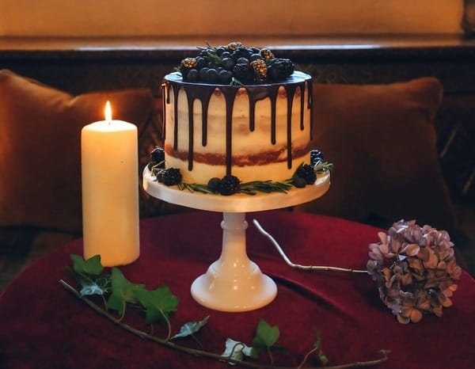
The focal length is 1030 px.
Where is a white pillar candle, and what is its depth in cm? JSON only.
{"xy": [109, 190], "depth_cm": 139.9}
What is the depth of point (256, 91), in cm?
123.8
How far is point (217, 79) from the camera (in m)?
1.256
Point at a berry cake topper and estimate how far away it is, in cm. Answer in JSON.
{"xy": [235, 66], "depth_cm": 126.0}
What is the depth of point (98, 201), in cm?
140.4
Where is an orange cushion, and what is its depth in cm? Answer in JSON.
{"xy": [381, 152], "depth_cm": 180.4}
